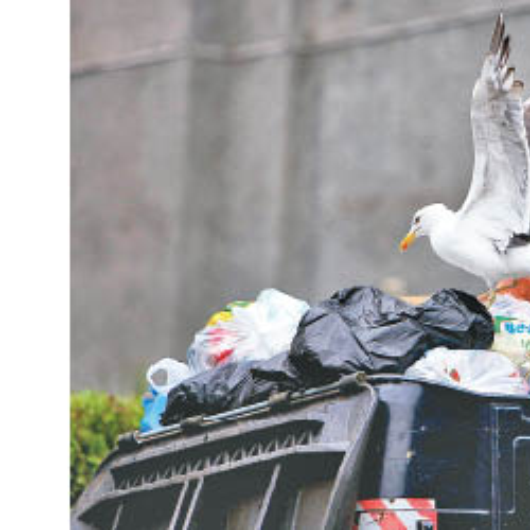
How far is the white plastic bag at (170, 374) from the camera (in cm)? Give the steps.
Edges: (150, 390), (188, 365)
Actual span ≈ 15.1 cm
Span in pixels = √((188 − 150)² + (390 − 365)²) = 45 px
Focal length ≈ 2860 px
Distance from the camera = focal length × actual span ÷ span in pixels = 2860 × 15.1 ÷ 45 = 959.7 cm
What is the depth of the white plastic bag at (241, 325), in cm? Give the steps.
Edges: (188, 363), (308, 304)
Actual span ≈ 42.5 cm
Span in pixels = √((308 − 188)² + (363 − 304)²) = 134 px
Distance from the camera = focal length × actual span ÷ span in pixels = 2860 × 42.5 ÷ 134 = 907.1 cm
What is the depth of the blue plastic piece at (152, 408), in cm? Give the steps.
Edges: (154, 389), (148, 432)
Actual span ≈ 14.0 cm
Span in pixels = √((154 − 148)² + (432 − 389)²) = 43 px
Distance from the camera = focal length × actual span ÷ span in pixels = 2860 × 14.0 ÷ 43 = 931.2 cm
